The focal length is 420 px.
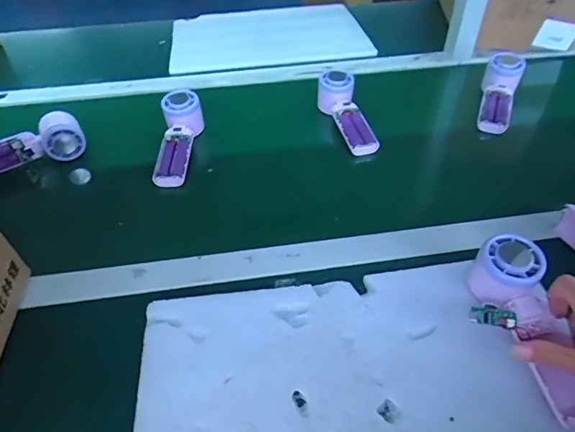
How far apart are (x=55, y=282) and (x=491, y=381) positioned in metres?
0.445

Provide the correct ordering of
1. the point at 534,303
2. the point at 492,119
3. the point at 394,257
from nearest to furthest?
the point at 534,303 < the point at 394,257 < the point at 492,119

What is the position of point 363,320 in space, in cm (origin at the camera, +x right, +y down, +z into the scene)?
(7.4, 10.1, 41.2)

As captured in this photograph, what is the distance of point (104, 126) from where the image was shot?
2.583 ft

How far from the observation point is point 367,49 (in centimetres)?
83.1

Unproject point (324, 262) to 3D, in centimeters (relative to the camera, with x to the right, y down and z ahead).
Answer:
(4.1, 5.2, 47.7)

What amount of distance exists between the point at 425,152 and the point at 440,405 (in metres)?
0.685

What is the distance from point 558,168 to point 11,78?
116.4cm

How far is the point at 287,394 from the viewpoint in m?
0.369

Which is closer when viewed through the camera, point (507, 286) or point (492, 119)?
point (507, 286)

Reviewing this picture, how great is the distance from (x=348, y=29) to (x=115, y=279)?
710 millimetres

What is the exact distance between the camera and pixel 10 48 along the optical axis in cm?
92.0

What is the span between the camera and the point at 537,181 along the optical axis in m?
0.935

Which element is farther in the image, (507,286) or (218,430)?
(507,286)

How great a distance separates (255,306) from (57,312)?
0.210 m

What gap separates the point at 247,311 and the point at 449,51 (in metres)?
0.690

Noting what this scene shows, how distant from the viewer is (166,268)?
1.559 feet

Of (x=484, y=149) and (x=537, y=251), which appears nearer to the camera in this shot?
(x=537, y=251)

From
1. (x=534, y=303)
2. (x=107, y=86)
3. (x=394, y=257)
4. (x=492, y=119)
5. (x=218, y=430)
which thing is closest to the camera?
(x=218, y=430)

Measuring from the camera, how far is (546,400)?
34.8 centimetres

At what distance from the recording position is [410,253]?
48.7 cm

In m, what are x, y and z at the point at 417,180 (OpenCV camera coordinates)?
(0.326, -0.090, 1.064)

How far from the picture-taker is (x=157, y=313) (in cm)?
42.2
